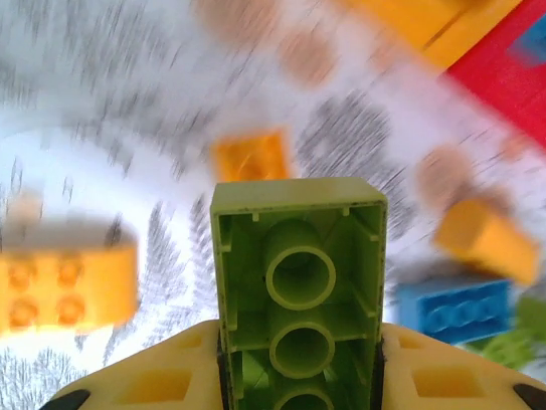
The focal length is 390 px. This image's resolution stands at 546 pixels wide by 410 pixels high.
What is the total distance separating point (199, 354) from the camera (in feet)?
0.25

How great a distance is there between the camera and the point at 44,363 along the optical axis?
0.571 feet

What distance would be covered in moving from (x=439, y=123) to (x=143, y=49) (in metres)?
0.16

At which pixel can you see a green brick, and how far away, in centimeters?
(301, 261), 8.4 centimeters

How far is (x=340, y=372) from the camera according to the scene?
91 mm

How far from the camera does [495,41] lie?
16.7 cm

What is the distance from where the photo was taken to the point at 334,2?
7.73 inches

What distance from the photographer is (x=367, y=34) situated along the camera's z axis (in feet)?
0.66

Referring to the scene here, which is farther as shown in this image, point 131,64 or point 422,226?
point 422,226

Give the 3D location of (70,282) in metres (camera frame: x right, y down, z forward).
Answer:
(-0.079, 0.031, 0.157)

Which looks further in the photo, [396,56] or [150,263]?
[396,56]

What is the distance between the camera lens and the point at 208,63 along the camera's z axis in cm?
18.2

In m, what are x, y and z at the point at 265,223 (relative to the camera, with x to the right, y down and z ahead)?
(-0.001, 0.004, 0.082)

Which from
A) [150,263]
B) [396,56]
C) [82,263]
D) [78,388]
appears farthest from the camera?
[396,56]

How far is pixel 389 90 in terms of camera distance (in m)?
0.21

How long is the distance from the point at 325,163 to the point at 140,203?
92 mm

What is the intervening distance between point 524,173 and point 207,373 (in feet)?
0.81

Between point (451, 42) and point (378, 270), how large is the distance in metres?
0.14
